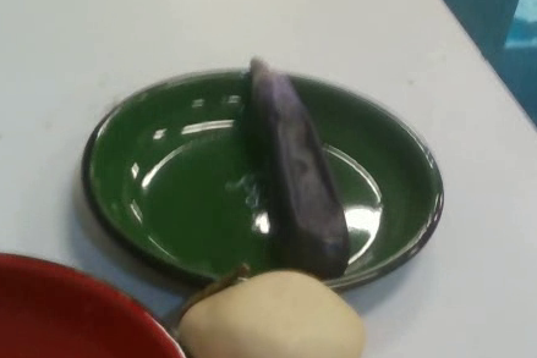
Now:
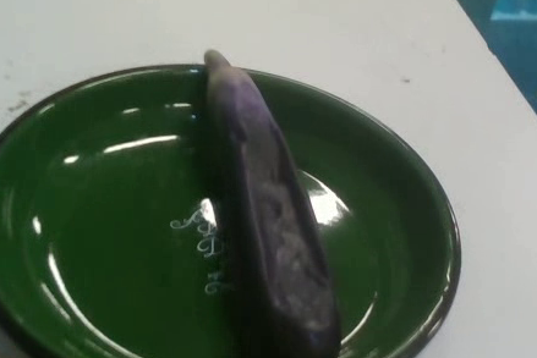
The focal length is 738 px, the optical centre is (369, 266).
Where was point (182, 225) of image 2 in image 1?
[234, 186]
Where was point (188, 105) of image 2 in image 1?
[239, 97]
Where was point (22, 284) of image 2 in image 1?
[125, 214]
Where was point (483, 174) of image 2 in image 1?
[471, 151]
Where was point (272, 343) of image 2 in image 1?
[299, 253]
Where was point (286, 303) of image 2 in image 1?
[309, 225]
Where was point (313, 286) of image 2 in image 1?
[329, 215]
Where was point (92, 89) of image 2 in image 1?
[169, 86]
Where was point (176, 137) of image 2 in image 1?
[232, 120]
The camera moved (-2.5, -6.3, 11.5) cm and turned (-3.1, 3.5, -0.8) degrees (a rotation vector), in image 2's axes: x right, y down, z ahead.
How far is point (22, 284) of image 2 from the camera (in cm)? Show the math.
Same point in image 1: (125, 214)
Lens distortion: small
Without the rotation = (125, 214) rotated by (3.1, -3.5, 0.8) degrees = (73, 168)
Disparity in y = 168 - 284 = -116 px
Pixels from centre = 168 - 266 = -98 px
Depth = (focal length · move down - pixels from centre · move ahead) / disparity = (738 · (-6.3) - (-98) · 11.5) / (-116) = (-4649.4 - (-1127)) / (-116) = -3522.4 / (-116) = 30.4 cm
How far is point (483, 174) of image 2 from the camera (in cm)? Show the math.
Same point in image 1: (471, 151)
Lens distortion: small
Without the rotation = (471, 151) rotated by (3.1, -3.5, 0.8) degrees = (428, 112)
Disparity in y = 112 - 174 = -62 px
Pixels from centre = 112 - 266 = -154 px
Depth = (focal length · move down - pixels from centre · move ahead) / disparity = (738 · (-6.3) - (-154) · 11.5) / (-62) = (-4649.4 - (-1771)) / (-62) = -2878.4 / (-62) = 46.4 cm
